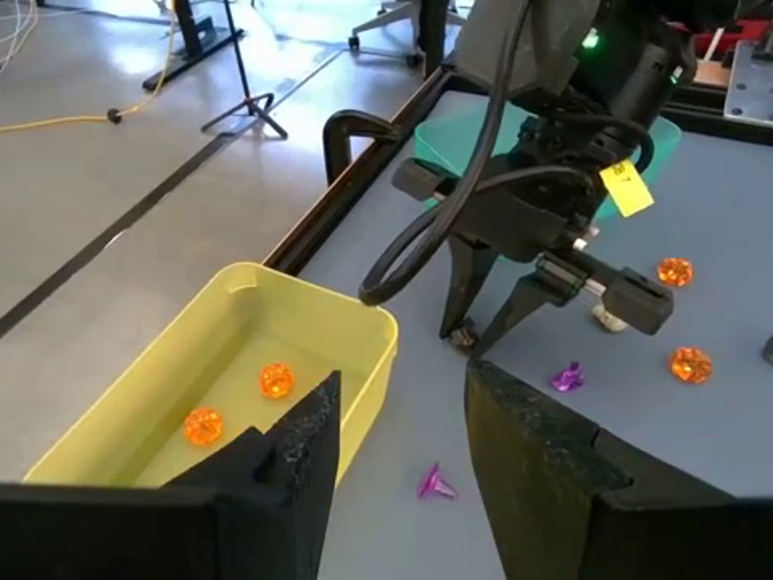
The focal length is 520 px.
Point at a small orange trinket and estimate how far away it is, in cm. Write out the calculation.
Location: (690, 361)
Endpoints: (670, 364), (710, 364)
Apparent size = 710 - 670 = 40 px
Physical size ≈ 2.4 cm
Depth = focal length * physical size / apparent size = 520 * 2.4 / 40 = 31.2 cm
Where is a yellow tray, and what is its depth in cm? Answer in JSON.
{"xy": [261, 319], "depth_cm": 37.0}
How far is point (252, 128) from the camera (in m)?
2.302
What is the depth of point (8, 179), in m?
2.165
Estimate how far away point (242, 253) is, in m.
1.725
